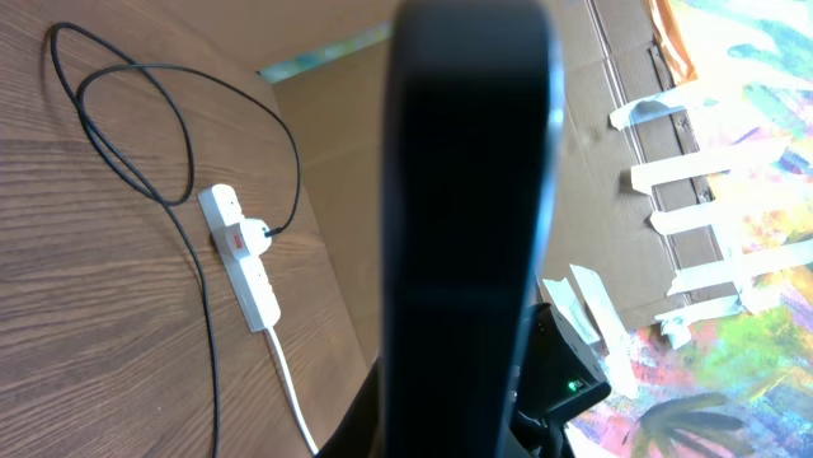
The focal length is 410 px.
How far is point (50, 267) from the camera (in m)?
0.318
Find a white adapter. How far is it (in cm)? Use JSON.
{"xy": [238, 230], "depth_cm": 53.1}
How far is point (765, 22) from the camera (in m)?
0.860
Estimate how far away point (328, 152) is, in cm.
98.2
